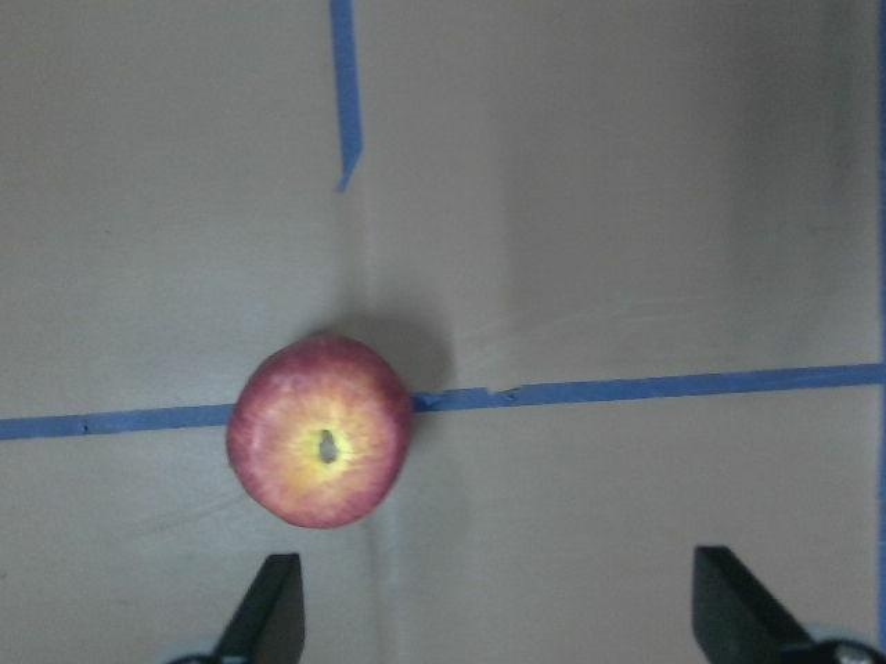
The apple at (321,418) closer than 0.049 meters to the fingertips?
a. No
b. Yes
a

